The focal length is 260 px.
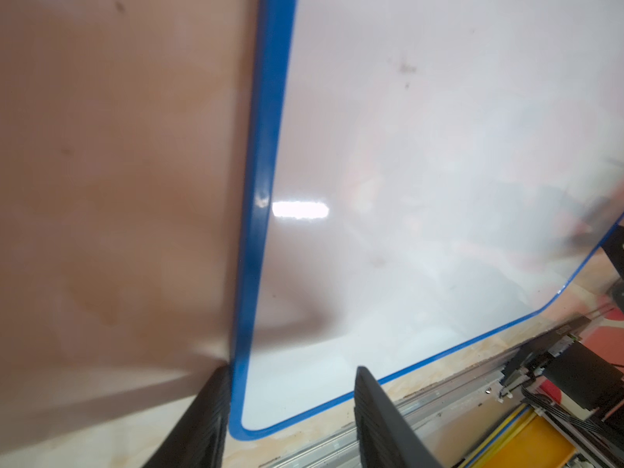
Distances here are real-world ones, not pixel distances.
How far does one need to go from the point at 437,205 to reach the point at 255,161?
0.214 feet

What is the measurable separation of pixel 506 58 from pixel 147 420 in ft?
0.504

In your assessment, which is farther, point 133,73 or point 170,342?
point 170,342

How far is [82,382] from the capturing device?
2.69 inches

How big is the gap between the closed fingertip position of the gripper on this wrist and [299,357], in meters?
0.015

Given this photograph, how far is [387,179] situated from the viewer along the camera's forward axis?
7.7 centimetres

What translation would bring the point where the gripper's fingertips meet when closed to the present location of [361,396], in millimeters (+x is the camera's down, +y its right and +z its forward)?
(0, 22, -10)

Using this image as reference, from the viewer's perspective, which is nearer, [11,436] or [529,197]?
[11,436]

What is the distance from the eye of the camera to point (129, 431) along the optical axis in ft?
0.285

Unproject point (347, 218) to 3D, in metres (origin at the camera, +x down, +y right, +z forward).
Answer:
(-0.004, 0.010, 0.079)

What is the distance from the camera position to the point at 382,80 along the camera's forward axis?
6.1cm

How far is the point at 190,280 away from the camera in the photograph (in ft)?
0.223

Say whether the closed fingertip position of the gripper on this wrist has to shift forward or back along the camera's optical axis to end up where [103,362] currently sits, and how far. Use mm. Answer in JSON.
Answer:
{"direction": "back", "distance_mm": 28}

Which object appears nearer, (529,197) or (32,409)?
(32,409)

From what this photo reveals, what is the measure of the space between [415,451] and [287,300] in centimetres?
4.8

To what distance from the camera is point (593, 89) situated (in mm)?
100

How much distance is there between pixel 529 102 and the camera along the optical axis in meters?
0.088

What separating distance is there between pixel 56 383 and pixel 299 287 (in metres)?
0.070

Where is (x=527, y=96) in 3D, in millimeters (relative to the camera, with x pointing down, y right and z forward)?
(-40, 67, 86)

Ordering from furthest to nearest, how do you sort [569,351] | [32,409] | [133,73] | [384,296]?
[569,351] → [384,296] → [32,409] → [133,73]

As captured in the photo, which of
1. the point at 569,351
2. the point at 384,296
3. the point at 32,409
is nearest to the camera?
the point at 32,409

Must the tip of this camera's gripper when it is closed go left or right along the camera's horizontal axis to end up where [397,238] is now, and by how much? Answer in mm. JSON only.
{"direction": "right", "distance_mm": 36}

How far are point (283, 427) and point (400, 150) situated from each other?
0.452 ft

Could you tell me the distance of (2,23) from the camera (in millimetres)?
33

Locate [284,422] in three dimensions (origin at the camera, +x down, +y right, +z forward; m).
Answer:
(0.090, -0.014, 0.135)

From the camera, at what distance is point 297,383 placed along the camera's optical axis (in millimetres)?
121
